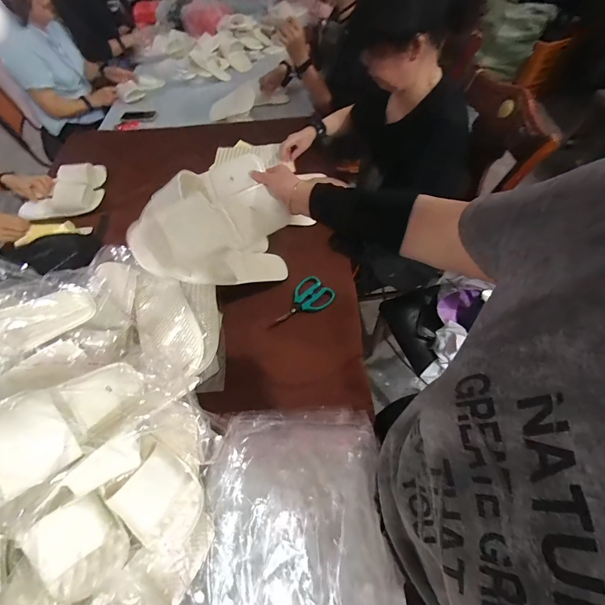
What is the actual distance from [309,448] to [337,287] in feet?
1.189

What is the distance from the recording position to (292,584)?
43.8cm

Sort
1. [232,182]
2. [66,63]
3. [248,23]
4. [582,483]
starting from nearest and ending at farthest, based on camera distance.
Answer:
1. [582,483]
2. [232,182]
3. [66,63]
4. [248,23]

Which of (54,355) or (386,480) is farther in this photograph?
(54,355)

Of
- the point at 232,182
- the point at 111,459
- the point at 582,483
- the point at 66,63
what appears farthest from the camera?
the point at 66,63

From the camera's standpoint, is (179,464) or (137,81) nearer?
(179,464)

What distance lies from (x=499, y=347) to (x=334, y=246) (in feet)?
1.133

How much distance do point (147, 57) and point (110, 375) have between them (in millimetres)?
2131

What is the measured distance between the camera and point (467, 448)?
0.804ft

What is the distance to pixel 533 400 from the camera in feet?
0.695

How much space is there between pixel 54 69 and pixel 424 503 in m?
2.136

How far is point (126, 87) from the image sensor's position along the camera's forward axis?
60.43 inches

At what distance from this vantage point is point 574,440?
0.599 feet

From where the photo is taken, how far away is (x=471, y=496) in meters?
0.237

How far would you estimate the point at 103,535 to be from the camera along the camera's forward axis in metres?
0.410

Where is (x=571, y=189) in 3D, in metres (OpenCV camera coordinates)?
(0.193, -0.081, 0.221)

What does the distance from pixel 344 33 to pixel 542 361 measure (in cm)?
74.2

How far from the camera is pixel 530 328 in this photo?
224mm

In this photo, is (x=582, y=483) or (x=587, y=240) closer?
(x=582, y=483)

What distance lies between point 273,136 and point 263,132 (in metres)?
0.040

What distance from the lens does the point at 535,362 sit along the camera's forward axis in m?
0.216

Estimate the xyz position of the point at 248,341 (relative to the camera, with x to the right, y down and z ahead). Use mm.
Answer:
(-115, 82, 653)

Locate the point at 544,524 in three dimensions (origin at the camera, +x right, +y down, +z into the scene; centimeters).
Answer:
(14.6, 13.4, 18.7)
